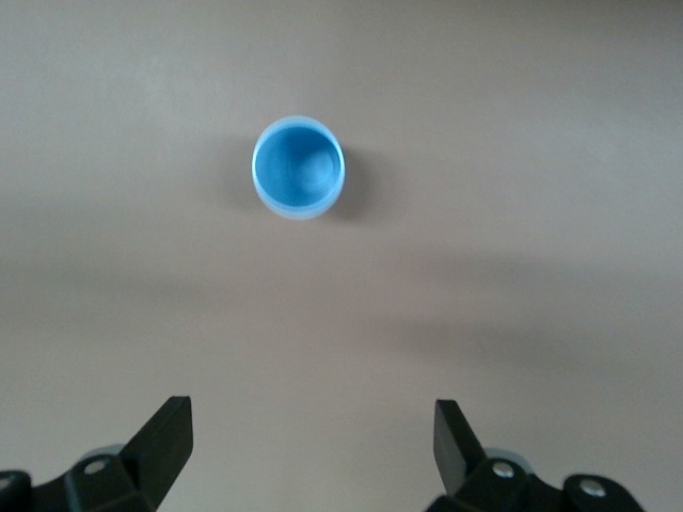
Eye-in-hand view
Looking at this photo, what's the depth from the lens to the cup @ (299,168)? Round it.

Somewhere near 0.44m.

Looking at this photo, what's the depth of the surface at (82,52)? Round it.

Somewhere near 0.42m.

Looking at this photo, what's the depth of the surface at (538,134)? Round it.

Somewhere near 0.43m.

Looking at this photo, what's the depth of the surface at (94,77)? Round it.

Somewhere near 0.43m.

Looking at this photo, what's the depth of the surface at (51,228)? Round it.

Somewhere near 0.46m.

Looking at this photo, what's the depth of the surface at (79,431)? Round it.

Somewhere near 0.52m.

